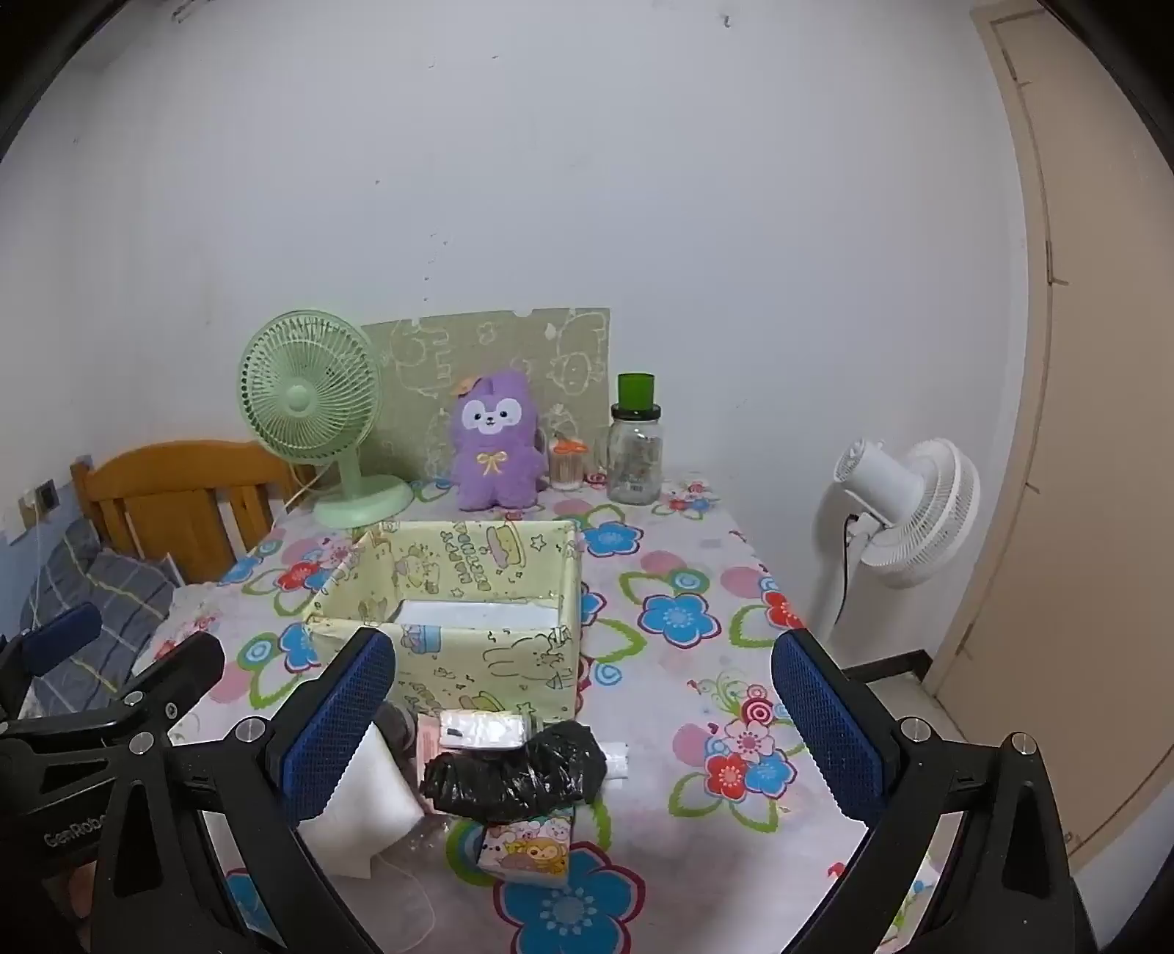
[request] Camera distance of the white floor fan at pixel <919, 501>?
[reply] Estimated at 61.6 cm.
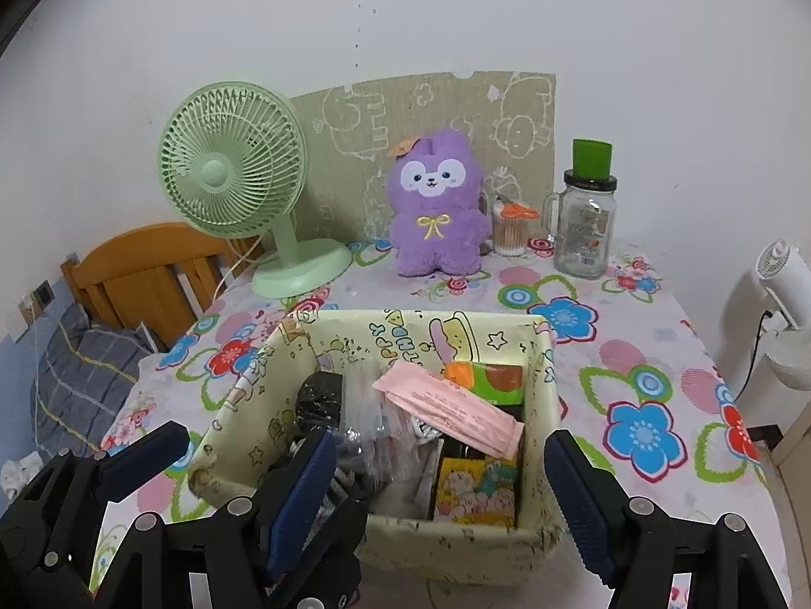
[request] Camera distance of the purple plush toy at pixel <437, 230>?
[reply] Estimated at 44.6 cm.
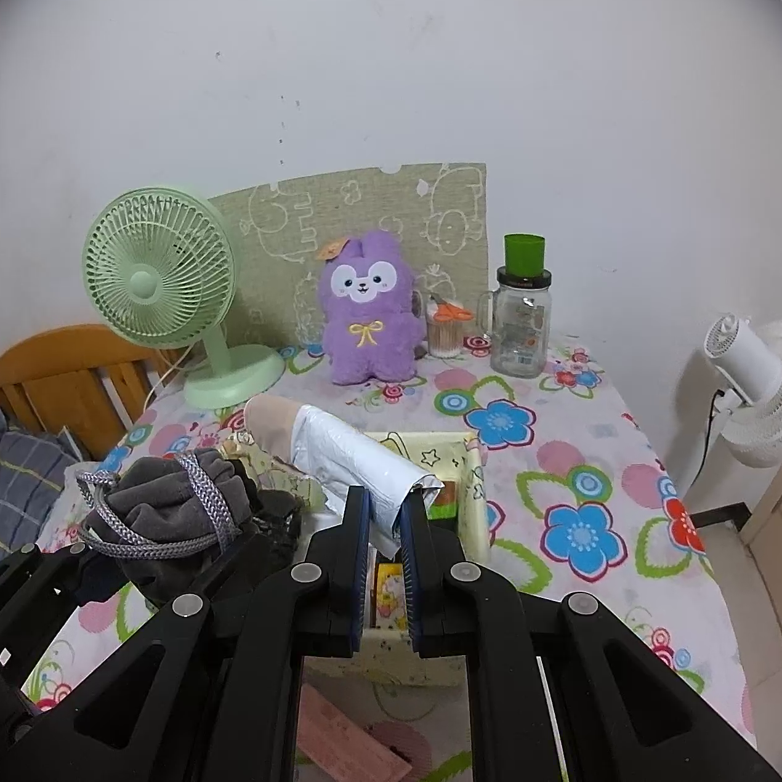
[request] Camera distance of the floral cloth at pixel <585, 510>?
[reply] Estimated at 30.2 cm.
